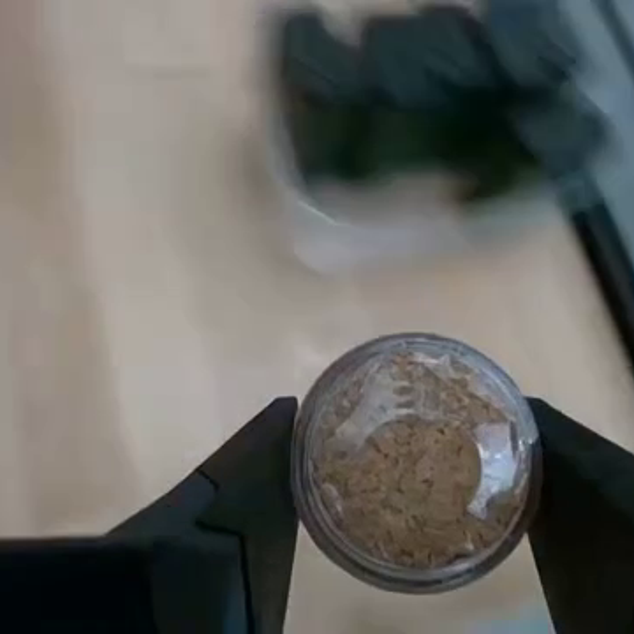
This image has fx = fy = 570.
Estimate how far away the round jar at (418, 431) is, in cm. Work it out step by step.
Real size ≈ 3.6 cm
Edges: (404, 592), (427, 334)
Size in pixels = √((427 − 404)² + (592 − 334)²) = 259 px
Distance from the camera = focal length × real size ÷ size in pixels = 570 × 3.6 ÷ 259 = 7.9 cm
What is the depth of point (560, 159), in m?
0.29
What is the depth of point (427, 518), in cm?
7.7
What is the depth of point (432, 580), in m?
0.08
